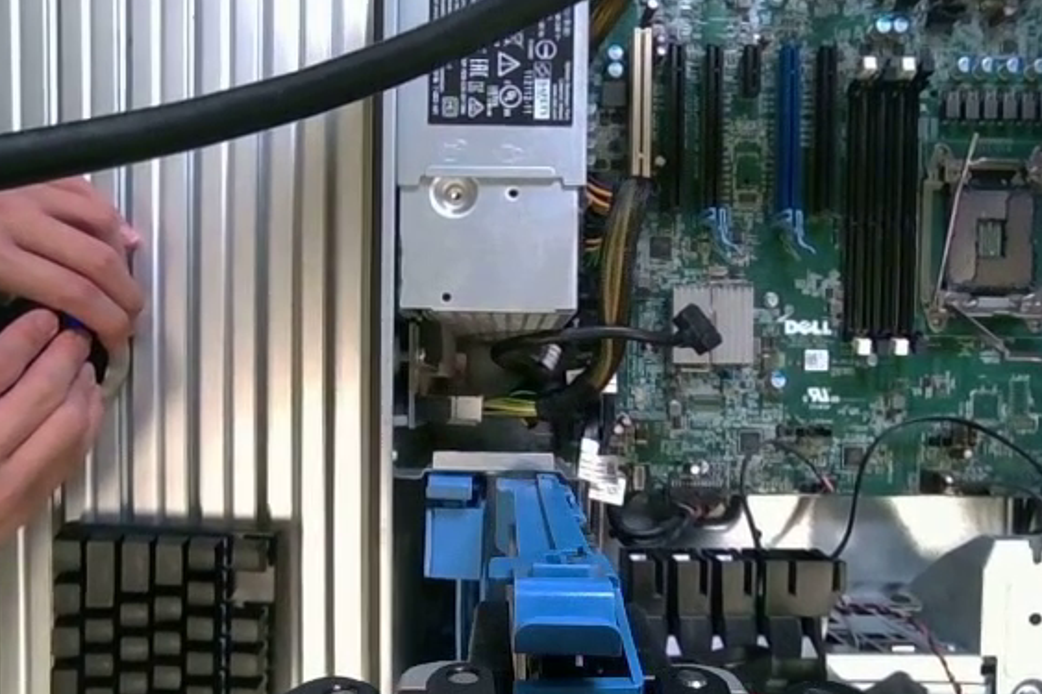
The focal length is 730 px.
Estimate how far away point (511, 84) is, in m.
0.25
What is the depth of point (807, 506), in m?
0.42
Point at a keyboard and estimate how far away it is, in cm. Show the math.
Pixel: (163, 619)
Edges: (54, 666), (272, 666)
Apparent span = 272 - 54 = 218 px
Physical span ≈ 11.9 cm
Depth = focal length × physical span / apparent span = 730 × 11.9 / 218 = 39.8 cm
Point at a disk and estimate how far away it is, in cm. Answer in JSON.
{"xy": [561, 619], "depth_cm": 11.9}
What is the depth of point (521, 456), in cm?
26.7
